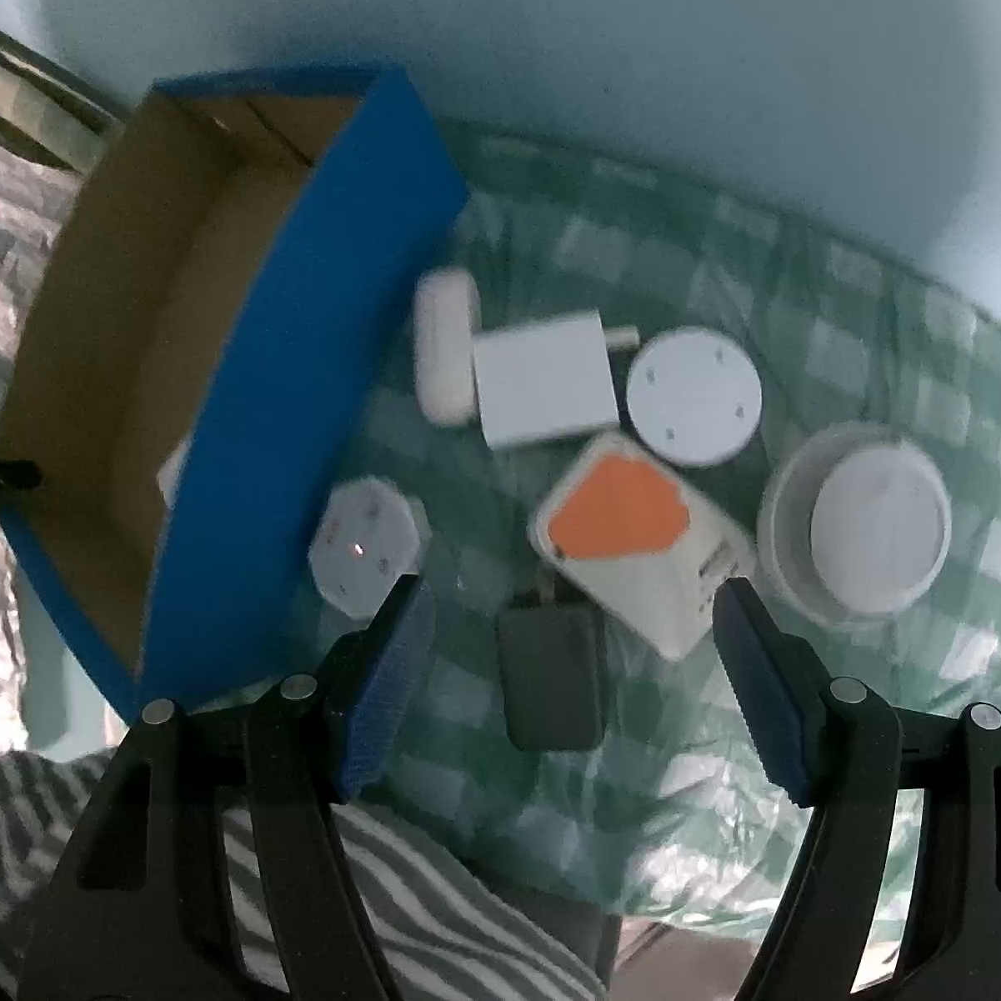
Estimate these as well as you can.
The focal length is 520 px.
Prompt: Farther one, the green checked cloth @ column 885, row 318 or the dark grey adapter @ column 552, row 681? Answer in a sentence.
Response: Between the green checked cloth @ column 885, row 318 and the dark grey adapter @ column 552, row 681, the greater distance from the camera belongs to the green checked cloth.

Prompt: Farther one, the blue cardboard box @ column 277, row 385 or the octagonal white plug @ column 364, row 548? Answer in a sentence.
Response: Between the blue cardboard box @ column 277, row 385 and the octagonal white plug @ column 364, row 548, the greater distance from the camera belongs to the octagonal white plug.

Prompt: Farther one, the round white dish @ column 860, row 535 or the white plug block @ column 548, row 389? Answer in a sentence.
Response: Between the round white dish @ column 860, row 535 and the white plug block @ column 548, row 389, the greater distance from the camera belongs to the white plug block.

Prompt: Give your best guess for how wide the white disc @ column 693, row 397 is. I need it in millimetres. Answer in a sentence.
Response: A grasp on the white disc @ column 693, row 397 requires a jaw opening of about 59 mm.

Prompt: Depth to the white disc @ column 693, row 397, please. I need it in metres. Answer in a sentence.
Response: The white disc @ column 693, row 397 is at a depth of 0.210 m.

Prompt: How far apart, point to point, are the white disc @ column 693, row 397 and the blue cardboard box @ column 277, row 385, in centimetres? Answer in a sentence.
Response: The distance of the white disc @ column 693, row 397 from the blue cardboard box @ column 277, row 385 is about 16.8 cm.

